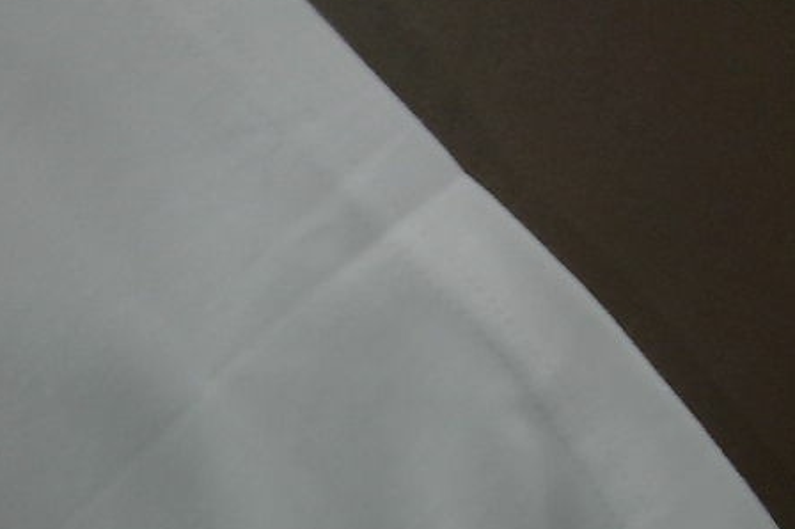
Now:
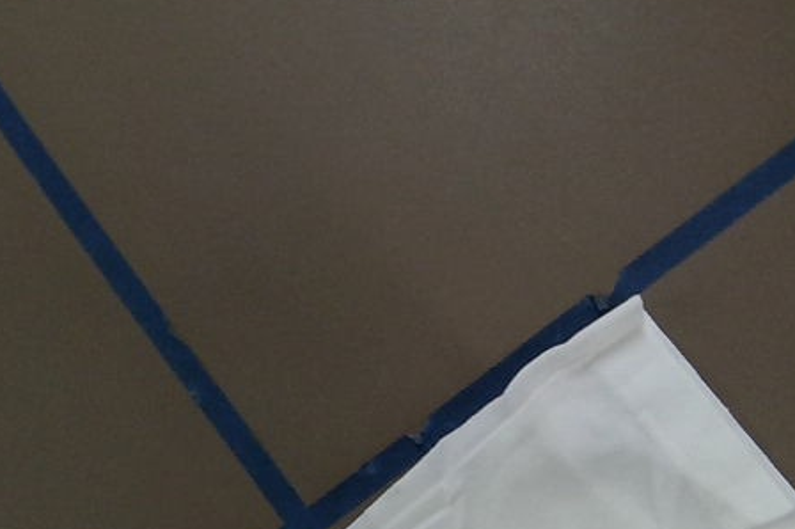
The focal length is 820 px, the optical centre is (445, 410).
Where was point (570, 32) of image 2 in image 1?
out of view
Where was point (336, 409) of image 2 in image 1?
out of view
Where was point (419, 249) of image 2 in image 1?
out of view
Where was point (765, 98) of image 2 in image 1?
out of view
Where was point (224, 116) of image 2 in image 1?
out of view
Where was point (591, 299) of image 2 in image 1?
out of view
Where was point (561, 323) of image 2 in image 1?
out of view
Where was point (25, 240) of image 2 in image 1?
out of view
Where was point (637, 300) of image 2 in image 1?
out of view
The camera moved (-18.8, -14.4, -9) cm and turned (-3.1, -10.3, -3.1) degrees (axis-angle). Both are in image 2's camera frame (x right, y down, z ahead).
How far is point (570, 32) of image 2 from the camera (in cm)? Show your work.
Match in image 1: out of view, so can't triangulate
Depth by eye ≈ 27.3 cm
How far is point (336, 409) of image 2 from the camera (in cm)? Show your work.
Match in image 1: out of view, so can't triangulate
Depth by eye ≈ 28.1 cm
